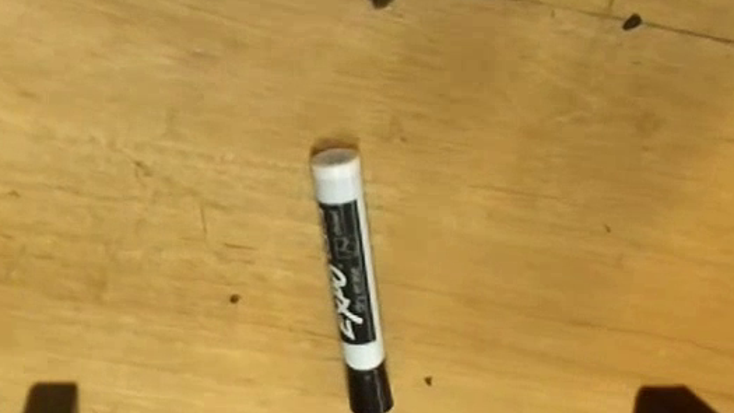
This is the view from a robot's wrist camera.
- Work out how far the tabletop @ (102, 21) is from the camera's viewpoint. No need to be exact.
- I'd say 0.37 m.
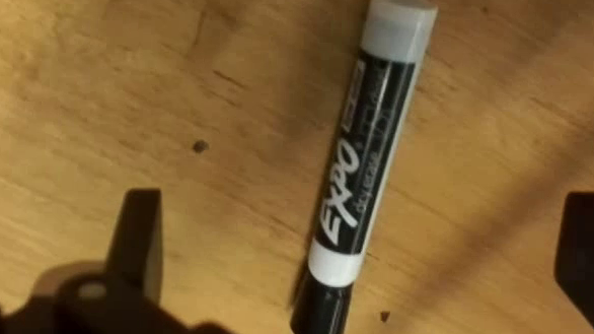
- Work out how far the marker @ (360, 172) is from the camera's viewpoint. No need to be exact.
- I'd say 0.21 m.
